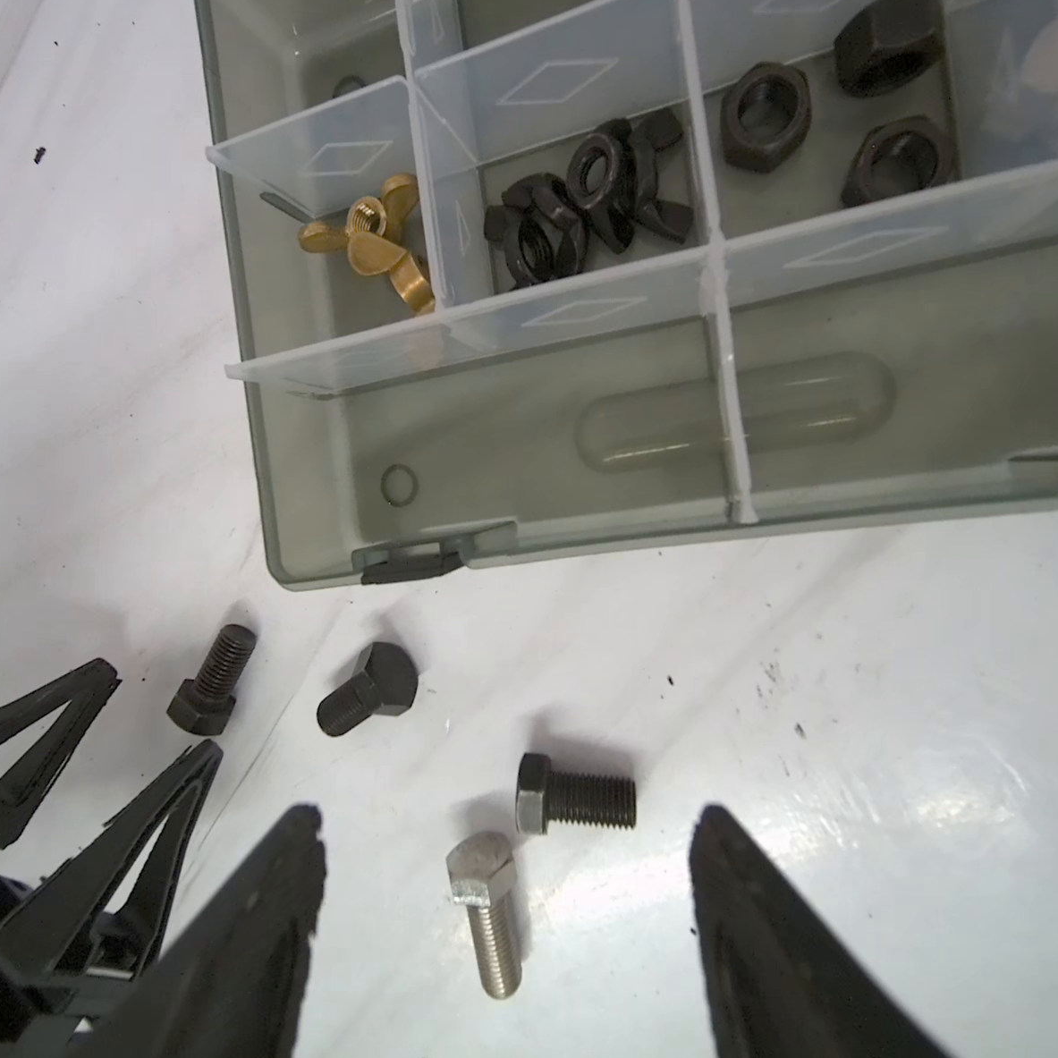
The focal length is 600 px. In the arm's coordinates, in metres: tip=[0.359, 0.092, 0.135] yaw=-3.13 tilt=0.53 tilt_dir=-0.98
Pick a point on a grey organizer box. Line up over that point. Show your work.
Grey organizer box: pixel (901, 359)
Going straight down, the gripper lands at: (615, 650)
Gap right in the picture ≈ 0.087 m
Gap up in the picture ≈ 0.091 m
Picture right, in the arm's axes = (cos(yaw), sin(yaw)) = (cos(-3.13), sin(-3.13)) = (-1.000, -0.012)
Picture up, in the arm's axes = (-sin(yaw), cos(yaw)) = (0.012, -1.000)
Move = gap right · picture right + gap up · picture up = 0.087 · (-1.000, -0.012) + 0.091 · (0.012, -1.000) = (-0.086, -0.092) m
Goal = tip + move = (0.359, 0.092) + (-0.086, -0.092) = (0.273, 0.000) m
Distance to move = √((-0.086)² + (-0.092)²) = 0.126 m
Lined up already (within 0.02 m)? 0.126 ≥ 0.02, so no
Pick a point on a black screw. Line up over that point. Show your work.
Black screw: pixel (204, 702)
Going straight down, the gripper lands at: (615, 650)
Gap right in the picture ≈ -0.168 m
Gap up in the picture ≈ -0.030 m
Picture right, in the arm's axes = (cos(yaw), sin(yaw)) = (cos(-3.13), sin(-3.13)) = (-1.000, -0.012)
Picture up, in the arm's axes = (-sin(yaw), cos(yaw)) = (0.012, -1.000)
Move = gap right · picture right + gap up · picture up = -0.168 · (-1.000, -0.012) + (-0.030) · (0.012, -1.000) = (0.168, 0.032) m
Goal = tip + move = (0.359, 0.092) + (0.168, 0.032) = (0.527, 0.124) m
Distance to move = √(0.168² + 0.032²) = 0.171 m
Lined up already (within 0.02 m)? 0.171 ≥ 0.02, so no
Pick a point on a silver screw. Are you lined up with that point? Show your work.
Silver screw: pixel (478, 863)
Going straight down, the gripper lands at: (615, 650)
Gap right in the picture ≈ -0.046 m
Gap up in the picture ≈ -0.071 m
Picture right, in the arm's axes = (cos(yaw), sin(yaw)) = (cos(-3.13), sin(-3.13)) = (-1.000, -0.012)
Picture up, in the arm's axes = (-sin(yaw), cos(yaw)) = (0.012, -1.000)
Move = gap right · picture right + gap up · picture up = -0.046 · (-1.000, -0.012) + (-0.071) · (0.012, -1.000) = (0.045, 0.072) m
Goal = tip + move = (0.359, 0.092) + (0.045, 0.072) = (0.404, 0.164) m
Distance to move = √(0.045² + 0.072²) = 0.085 m
Lined up (within 0.02 m)? 0.085 ≥ 0.02, so no
